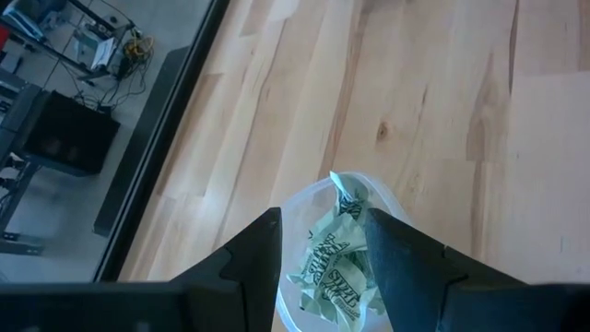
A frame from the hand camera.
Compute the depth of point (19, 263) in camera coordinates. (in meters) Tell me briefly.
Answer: Measured from the camera, point (19, 263) is 2.37 m away.
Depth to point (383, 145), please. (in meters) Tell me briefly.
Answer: Point (383, 145) has a depth from the camera of 0.23 m.
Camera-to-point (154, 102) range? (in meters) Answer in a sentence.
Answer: From the look of it, point (154, 102) is 2.20 m from the camera.
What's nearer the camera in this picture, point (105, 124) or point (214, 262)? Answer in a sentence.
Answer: Of point (105, 124) and point (214, 262), nearest the camera position is point (214, 262).
